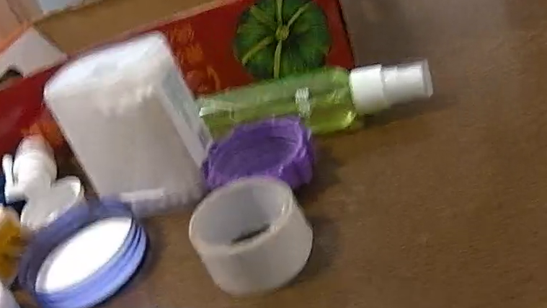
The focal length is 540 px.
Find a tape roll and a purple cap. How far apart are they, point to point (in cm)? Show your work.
Tape roll: pixel (254, 258), depth ~ 19.4 cm
Purple cap: pixel (274, 148), depth ~ 24.8 cm
Gap across the image ~ 4.8 cm
Depth gap = 24.8 - 19.4 = 5.4 cm
Distance = sqrt(gap across the image**2 + depth gap**2) = sqrt(4.8**2 + 5.4**2) = 7.2 cm
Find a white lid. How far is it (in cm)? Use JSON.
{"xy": [377, 86], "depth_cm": 25.0}
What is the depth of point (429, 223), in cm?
19.7
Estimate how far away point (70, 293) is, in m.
0.231
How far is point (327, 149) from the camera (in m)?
0.262
